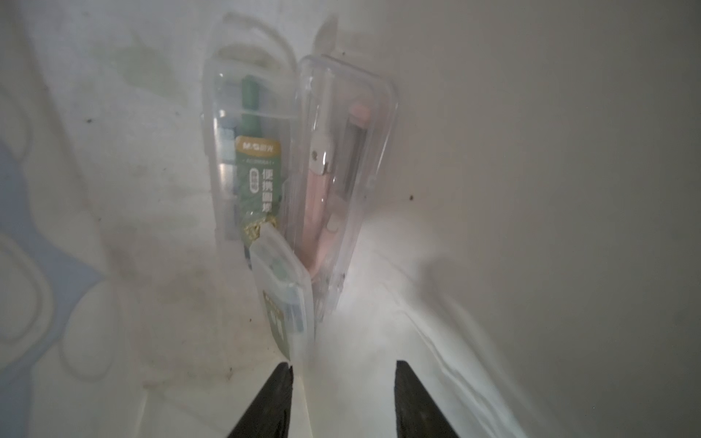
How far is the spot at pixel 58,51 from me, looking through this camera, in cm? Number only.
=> 10.3
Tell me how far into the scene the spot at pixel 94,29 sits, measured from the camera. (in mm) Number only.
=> 103
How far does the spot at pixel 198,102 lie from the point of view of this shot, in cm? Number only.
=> 12.5
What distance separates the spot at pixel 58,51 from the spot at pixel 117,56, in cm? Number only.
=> 2.0
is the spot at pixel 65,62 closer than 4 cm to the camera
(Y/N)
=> N
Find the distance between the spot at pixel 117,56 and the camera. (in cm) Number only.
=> 10.9
